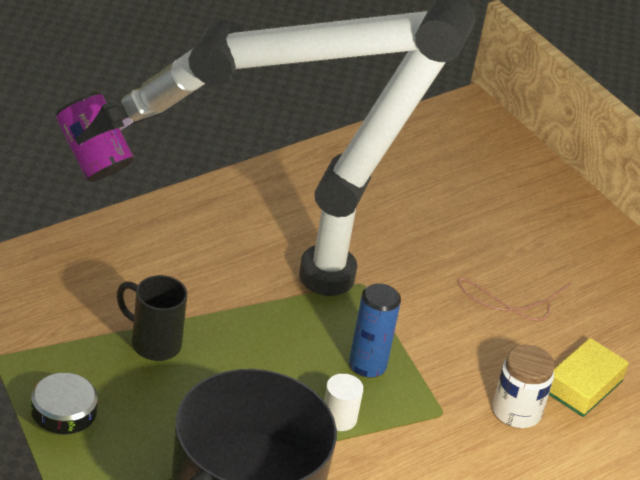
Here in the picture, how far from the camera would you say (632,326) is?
106.56 inches

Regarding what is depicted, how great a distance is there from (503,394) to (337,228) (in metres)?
0.331

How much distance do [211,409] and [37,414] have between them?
22.3cm

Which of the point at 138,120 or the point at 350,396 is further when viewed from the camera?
the point at 138,120

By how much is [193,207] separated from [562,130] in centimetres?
61.5

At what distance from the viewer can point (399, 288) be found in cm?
270.4

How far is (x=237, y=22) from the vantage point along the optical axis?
4.465 m

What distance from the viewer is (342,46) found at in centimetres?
240.1

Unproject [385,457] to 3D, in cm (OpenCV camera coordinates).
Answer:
(8.6, 28.5, 245.1)

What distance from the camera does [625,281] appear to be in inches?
109.44

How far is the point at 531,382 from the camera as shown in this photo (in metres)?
2.462

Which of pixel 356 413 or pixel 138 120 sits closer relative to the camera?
pixel 356 413

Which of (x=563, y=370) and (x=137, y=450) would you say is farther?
(x=563, y=370)

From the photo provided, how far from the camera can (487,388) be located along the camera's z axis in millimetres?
2572

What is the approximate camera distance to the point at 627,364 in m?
2.591

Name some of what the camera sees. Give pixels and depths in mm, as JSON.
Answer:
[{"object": "can", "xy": [98, 148], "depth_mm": 2635}, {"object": "jar", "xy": [524, 386], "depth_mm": 2468}]

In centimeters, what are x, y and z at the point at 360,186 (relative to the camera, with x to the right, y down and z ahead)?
(5.5, -7.3, 255.7)

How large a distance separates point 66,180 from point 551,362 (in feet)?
5.625
